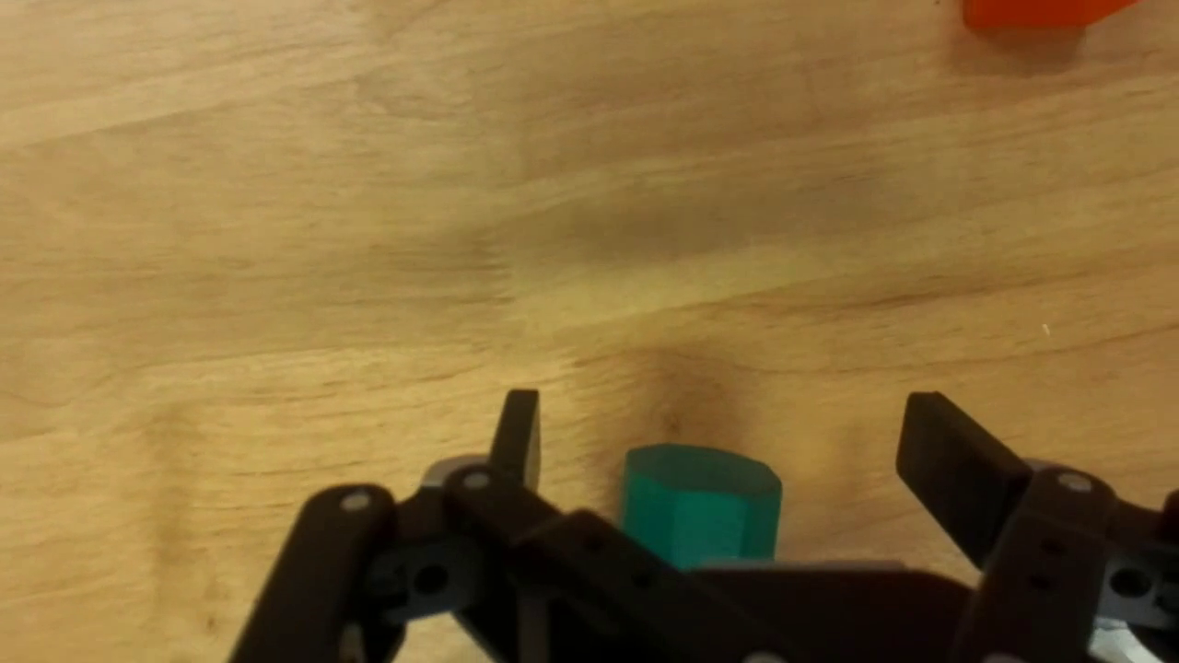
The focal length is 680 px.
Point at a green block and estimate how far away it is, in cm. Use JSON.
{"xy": [708, 516], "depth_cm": 15.0}
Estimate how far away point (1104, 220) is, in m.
0.181
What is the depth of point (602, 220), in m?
0.181
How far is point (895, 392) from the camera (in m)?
0.186
